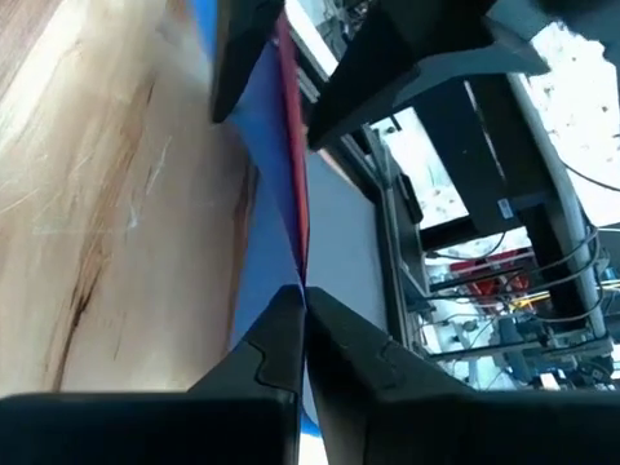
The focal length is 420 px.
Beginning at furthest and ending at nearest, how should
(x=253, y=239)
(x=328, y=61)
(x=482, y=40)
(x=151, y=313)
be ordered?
(x=328, y=61), (x=253, y=239), (x=151, y=313), (x=482, y=40)

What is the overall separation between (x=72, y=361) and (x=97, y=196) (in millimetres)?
62

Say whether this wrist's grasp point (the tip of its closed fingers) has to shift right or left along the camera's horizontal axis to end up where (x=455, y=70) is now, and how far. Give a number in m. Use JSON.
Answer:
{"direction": "right", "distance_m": 0.044}

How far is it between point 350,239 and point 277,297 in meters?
0.27

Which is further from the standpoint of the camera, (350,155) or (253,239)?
(350,155)

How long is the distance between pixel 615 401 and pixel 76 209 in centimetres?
15.7

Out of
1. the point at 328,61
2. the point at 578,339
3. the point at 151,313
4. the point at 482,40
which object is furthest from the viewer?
the point at 578,339

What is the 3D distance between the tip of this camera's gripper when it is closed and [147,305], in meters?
0.08

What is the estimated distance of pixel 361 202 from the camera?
0.41 meters

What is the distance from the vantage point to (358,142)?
17.56 inches

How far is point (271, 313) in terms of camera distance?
84 millimetres

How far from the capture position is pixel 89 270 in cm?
14.3

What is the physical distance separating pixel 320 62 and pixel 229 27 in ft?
1.19

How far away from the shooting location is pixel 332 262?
0.32m

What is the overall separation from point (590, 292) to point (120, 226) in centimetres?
76.9

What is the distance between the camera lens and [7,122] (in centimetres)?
13.2

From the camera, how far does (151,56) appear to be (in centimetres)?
21.0

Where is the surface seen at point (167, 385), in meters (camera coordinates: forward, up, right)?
(0.158, -0.060, -0.056)

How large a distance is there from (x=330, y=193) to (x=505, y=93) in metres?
0.44

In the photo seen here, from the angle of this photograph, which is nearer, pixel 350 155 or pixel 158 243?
pixel 158 243

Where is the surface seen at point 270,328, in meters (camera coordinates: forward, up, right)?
(0.077, -0.018, -0.007)

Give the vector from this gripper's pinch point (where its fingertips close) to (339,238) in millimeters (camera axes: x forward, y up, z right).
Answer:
(236, 14, 24)

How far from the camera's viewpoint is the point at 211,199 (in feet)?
0.72

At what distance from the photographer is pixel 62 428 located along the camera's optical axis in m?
0.03

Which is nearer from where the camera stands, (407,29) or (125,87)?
(407,29)

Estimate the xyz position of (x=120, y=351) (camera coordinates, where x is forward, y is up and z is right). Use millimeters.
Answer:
(144, -43, -68)

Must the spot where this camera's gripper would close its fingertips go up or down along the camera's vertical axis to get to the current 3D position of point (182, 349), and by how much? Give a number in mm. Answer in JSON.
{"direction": "down", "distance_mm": 30}
